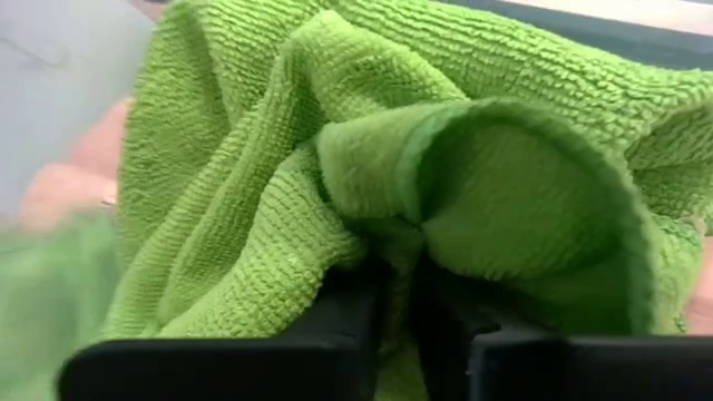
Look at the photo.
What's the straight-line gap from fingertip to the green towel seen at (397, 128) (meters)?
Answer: 0.051 m
